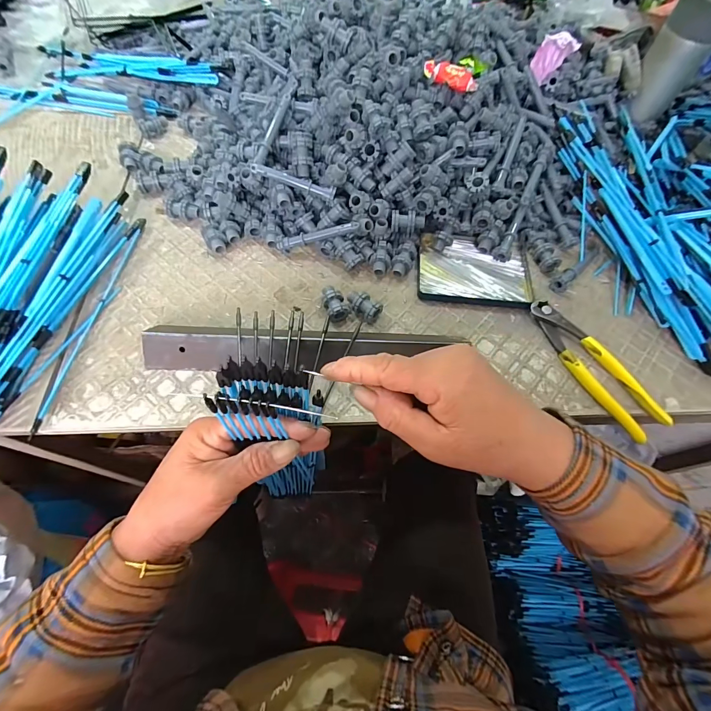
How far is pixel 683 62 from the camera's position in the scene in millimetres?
476

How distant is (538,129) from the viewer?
471 mm

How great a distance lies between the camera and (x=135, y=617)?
0.241 m

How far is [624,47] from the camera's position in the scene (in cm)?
52.4

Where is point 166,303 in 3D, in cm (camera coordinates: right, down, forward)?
(-20.4, -5.6, 39.5)

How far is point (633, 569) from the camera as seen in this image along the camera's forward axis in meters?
0.207

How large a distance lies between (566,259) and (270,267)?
0.361 meters

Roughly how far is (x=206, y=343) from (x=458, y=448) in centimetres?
25.7

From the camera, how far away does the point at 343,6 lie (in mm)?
454

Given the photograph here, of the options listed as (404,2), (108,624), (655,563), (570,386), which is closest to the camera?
(655,563)

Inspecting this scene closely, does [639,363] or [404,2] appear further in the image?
[404,2]

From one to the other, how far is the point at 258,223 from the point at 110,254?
166mm

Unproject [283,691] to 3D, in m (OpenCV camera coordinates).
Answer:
(-0.053, 0.248, 0.269)

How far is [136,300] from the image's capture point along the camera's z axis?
15.50 inches

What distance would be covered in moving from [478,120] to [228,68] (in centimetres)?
36.4

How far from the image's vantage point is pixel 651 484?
21.2 cm

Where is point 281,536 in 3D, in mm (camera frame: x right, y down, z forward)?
(-189, 464, 939)

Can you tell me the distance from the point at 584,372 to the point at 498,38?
0.452 metres

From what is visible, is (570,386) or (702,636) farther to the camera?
(570,386)

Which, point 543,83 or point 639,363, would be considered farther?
point 543,83

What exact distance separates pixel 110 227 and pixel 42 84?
35.3 centimetres

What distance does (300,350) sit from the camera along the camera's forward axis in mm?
349

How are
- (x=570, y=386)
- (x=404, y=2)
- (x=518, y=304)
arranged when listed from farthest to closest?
(x=404, y=2) → (x=518, y=304) → (x=570, y=386)
